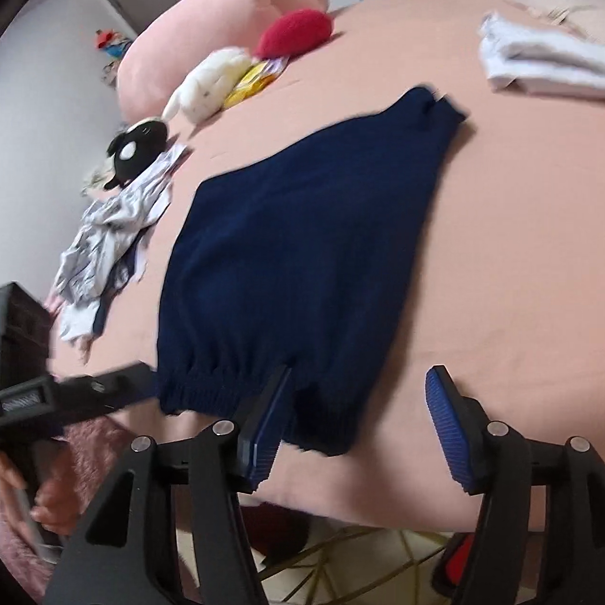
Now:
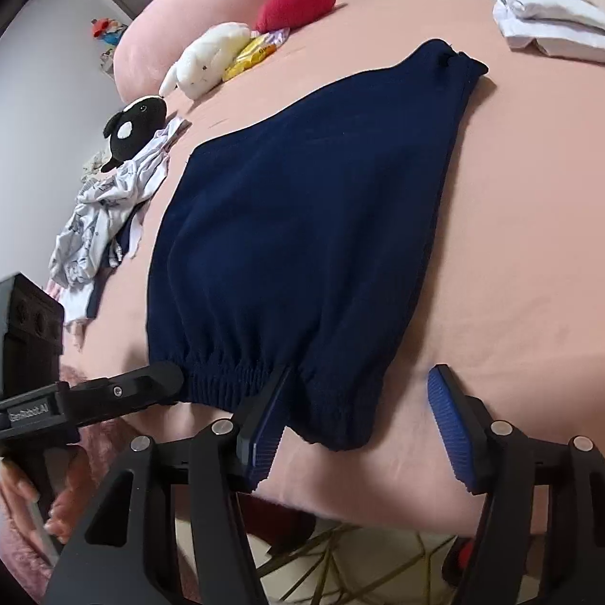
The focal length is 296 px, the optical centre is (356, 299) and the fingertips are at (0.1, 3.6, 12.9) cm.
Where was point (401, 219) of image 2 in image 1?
[385, 257]
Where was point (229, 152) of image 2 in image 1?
[234, 188]
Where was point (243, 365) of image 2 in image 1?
[240, 378]
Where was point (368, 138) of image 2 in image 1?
[357, 183]
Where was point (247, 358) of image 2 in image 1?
[244, 372]
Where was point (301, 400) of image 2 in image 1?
[299, 402]
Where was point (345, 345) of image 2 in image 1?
[338, 365]
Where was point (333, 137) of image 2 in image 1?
[327, 181]
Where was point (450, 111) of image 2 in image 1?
[431, 157]
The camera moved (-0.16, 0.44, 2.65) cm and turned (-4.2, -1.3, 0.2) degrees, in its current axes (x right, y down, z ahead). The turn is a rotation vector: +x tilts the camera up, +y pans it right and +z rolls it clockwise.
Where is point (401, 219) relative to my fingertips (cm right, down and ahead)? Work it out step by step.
In image 1: (385, 257)
Lens distortion: too large to triangulate
Estimated depth ≈ 13.5 cm
Right of the camera ≈ 2.1 cm
Down from the camera ≈ -3.8 cm
From the fingertips = (right, down, depth) - fingertips = (2.1, -3.8, 13.5) - (0.1, 3.6, 12.9) = (2.0, -7.4, 0.6) cm
Would the fingertips close on that exact spot? no
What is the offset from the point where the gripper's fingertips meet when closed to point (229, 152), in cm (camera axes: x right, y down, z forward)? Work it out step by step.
In image 1: (234, 188)
Lens distortion: too large to triangulate
Estimated depth ≈ 20.3 cm
Right of the camera ≈ -10.3 cm
Down from the camera ≈ -12.0 cm
From the fingertips = (right, down, depth) - fingertips = (-10.3, -12.0, 20.3) - (0.1, 3.6, 12.9) = (-10.4, -15.6, 7.4) cm
Would the fingertips close on that exact spot? no
